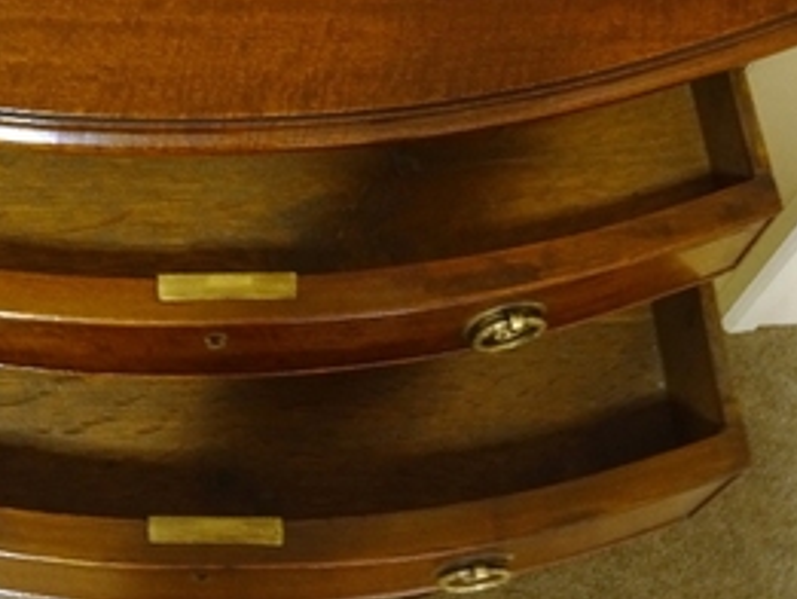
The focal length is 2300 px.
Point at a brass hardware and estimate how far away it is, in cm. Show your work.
Location: (227, 285)
Edge pixels: (160, 288), (294, 285)
Apparent span = √((294 - 160)² + (288 - 285)²) = 134 px
Real span ≈ 6.6 cm
Distance = focal length × real span / apparent span = 2300 × 6.6 / 134 = 113.3 cm
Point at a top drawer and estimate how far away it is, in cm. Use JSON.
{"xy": [209, 230], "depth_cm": 121.8}
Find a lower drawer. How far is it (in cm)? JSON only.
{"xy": [212, 466], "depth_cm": 131.3}
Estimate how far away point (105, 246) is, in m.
1.214
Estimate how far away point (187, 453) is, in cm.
131.7
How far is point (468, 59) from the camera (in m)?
1.099
